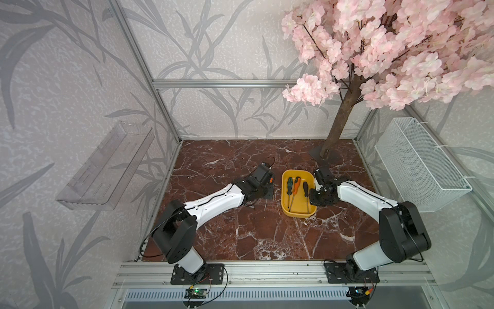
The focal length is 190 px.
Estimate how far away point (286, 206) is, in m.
0.924
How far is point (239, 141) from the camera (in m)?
1.223
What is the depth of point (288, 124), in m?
1.198
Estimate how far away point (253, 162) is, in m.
1.113
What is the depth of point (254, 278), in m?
0.742
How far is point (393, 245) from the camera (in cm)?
44.9
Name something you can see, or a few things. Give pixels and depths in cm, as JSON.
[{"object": "aluminium front rail", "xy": [239, 274], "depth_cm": 76.2}]
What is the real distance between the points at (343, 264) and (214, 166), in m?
0.780
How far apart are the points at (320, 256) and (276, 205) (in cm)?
28.5
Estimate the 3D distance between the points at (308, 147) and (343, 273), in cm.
67.8
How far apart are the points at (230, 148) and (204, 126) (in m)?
0.218
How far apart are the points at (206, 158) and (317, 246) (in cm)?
74.8
